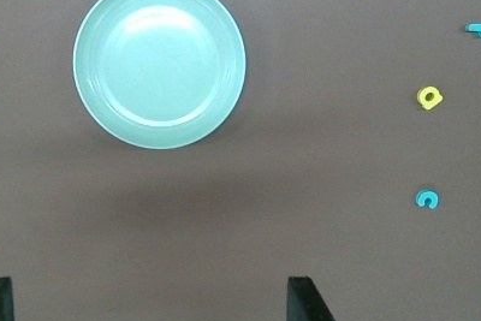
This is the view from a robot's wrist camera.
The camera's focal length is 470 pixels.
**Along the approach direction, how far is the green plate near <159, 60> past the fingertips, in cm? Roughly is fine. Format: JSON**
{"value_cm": 40}

